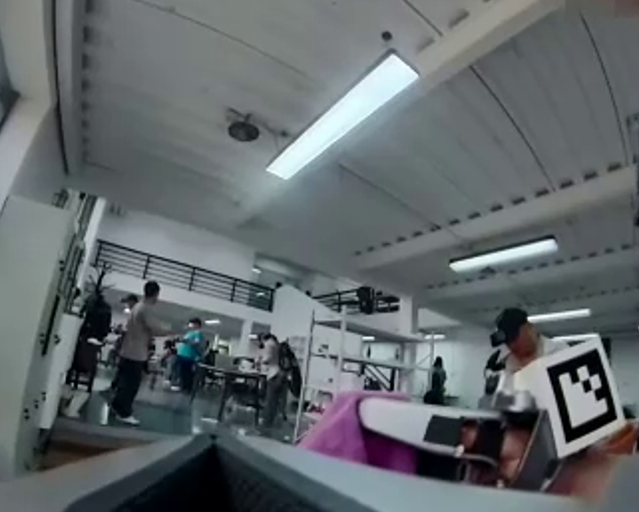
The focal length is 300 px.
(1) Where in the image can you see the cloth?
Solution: column 349, row 427
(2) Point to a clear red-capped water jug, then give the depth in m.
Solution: I'd need a view that shows the clear red-capped water jug, and this one doesn't.
